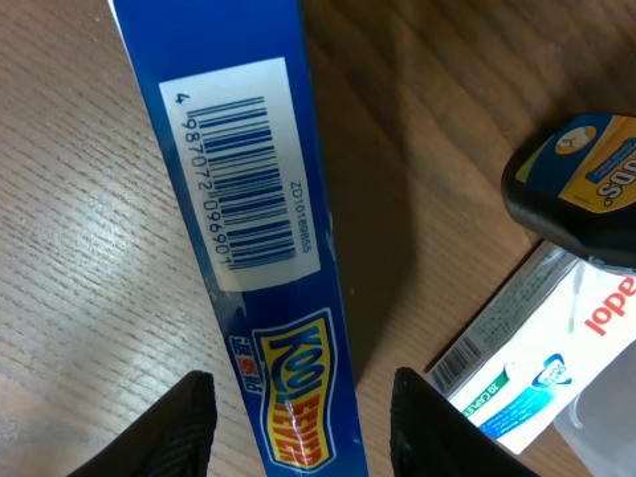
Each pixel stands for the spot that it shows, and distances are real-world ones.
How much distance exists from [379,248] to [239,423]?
0.111 metres

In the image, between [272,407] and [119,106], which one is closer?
[272,407]

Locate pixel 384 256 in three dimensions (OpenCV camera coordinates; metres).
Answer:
(0.029, 0.008, 0.189)

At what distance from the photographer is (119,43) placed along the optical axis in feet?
0.474

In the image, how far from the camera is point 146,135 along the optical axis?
6.15 inches

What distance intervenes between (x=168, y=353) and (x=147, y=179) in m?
0.079

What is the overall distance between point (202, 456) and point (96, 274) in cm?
11.3

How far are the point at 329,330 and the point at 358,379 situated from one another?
147mm

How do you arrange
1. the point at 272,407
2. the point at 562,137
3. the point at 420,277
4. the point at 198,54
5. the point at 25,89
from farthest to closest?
the point at 420,277 → the point at 562,137 → the point at 25,89 → the point at 272,407 → the point at 198,54

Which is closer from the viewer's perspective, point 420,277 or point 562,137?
point 562,137

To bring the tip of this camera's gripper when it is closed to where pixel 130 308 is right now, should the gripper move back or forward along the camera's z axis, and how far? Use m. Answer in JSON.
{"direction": "forward", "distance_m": 0.084}

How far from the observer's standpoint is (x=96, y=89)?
0.486ft

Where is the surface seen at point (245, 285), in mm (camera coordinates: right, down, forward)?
(-12, 8, 68)

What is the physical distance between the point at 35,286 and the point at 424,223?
16.5cm

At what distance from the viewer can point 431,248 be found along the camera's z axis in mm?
191

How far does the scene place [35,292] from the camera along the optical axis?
170 millimetres

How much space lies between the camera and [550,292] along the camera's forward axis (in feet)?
0.590

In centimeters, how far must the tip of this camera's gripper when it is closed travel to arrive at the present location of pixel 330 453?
1.6

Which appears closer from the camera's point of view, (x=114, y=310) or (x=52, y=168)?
(x=52, y=168)

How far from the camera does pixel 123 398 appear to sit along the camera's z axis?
0.194 metres

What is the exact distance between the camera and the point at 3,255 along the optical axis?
0.535 ft

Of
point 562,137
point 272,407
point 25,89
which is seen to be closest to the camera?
point 272,407

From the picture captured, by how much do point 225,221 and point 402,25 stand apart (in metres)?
0.127

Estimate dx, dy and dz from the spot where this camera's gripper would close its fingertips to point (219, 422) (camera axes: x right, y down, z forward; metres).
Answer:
(-0.042, 0.056, 0.112)

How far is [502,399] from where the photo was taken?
0.190m

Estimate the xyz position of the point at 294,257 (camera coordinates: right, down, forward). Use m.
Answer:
(-0.004, 0.003, 0.068)

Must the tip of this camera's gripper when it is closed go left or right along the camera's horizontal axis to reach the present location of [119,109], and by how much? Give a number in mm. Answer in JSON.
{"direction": "left", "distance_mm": 65}
